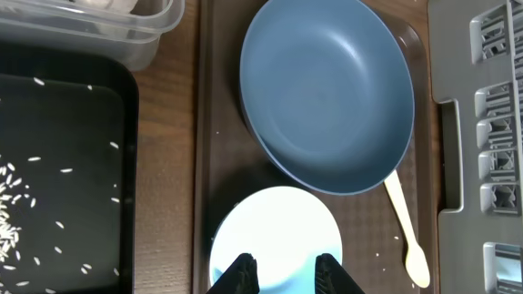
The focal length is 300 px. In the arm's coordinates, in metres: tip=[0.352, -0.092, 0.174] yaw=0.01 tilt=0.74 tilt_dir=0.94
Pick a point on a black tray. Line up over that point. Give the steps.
Black tray: pixel (57, 119)
Going straight down, the gripper lands at: (182, 224)
Gap right in the image ≈ -0.094 m
Gap up in the image ≈ 0.080 m
Image right, in the arm's axes = (cos(yaw), sin(yaw)) = (cos(0.01), sin(0.01)) = (1.000, 0.010)
Image up, in the arm's axes = (-sin(yaw), cos(yaw)) = (-0.010, 1.000)
Move = gap right * image right + gap up * image up = -0.094 * (1.000, 0.010) + 0.080 * (-0.010, 1.000) = (-0.095, 0.079) m
Goal = tip + move = (0.352, -0.092) + (-0.095, 0.079) = (0.257, -0.013) m
Length of the move = sqrt((-0.095)^2 + 0.079^2) = 0.124 m
Already lined up (within 0.02 m)? 0.124 >= 0.02, so no
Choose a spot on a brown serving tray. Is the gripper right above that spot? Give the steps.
Brown serving tray: pixel (237, 172)
Going straight down, the gripper lands at: (182, 224)
Gap right in the image ≈ 0.047 m
Gap up in the image ≈ 0.048 m
Image right, in the arm's axes = (cos(yaw), sin(yaw)) = (cos(0.01), sin(0.01)) = (1.000, 0.010)
Image up, in the arm's axes = (-sin(yaw), cos(yaw)) = (-0.010, 1.000)
Move = gap right * image right + gap up * image up = 0.047 * (1.000, 0.010) + 0.048 * (-0.010, 1.000) = (0.047, 0.048) m
Goal = tip + move = (0.352, -0.092) + (0.047, 0.048) = (0.399, -0.044) m
Length of the move = sqrt(0.047^2 + 0.048^2) = 0.067 m
Lined up (within 0.02 m)? 0.067 >= 0.02, so no
